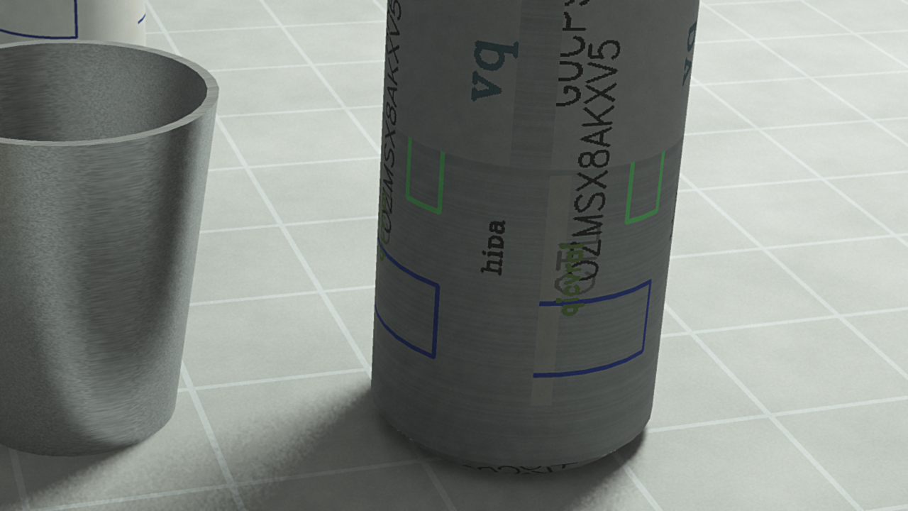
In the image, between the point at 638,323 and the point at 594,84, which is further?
the point at 638,323

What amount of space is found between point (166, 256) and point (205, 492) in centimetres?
6.1

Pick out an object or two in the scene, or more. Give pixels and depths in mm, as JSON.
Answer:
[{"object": "cup", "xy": [96, 238], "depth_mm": 449}]

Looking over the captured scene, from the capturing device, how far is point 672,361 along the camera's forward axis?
549mm

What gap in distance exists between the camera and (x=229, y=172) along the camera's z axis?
2.167 ft

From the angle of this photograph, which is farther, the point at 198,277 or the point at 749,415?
the point at 198,277

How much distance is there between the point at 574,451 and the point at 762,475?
0.175ft

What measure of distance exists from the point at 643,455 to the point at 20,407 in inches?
6.50

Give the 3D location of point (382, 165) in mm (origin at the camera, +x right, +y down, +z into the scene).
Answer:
(-18, -23, 477)

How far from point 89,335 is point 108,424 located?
0.030 m

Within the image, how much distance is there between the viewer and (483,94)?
438mm

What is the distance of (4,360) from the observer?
0.468m

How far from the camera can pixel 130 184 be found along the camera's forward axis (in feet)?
1.462

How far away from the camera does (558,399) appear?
47.2 centimetres

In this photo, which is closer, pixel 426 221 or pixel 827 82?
pixel 426 221

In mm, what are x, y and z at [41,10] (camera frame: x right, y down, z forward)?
(-136, -81, 610)

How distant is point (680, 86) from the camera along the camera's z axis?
45.7cm

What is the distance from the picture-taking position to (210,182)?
25.66 inches
